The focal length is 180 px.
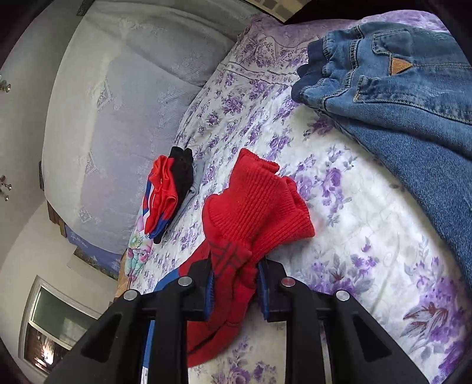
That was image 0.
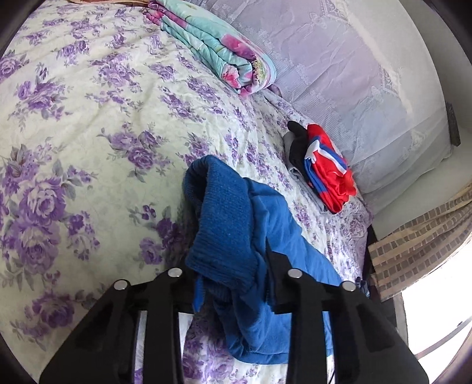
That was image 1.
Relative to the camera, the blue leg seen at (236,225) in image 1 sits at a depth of 0.102m.
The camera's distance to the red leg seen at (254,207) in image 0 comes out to 0.095m.
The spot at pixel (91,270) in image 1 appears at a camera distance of 0.062m.
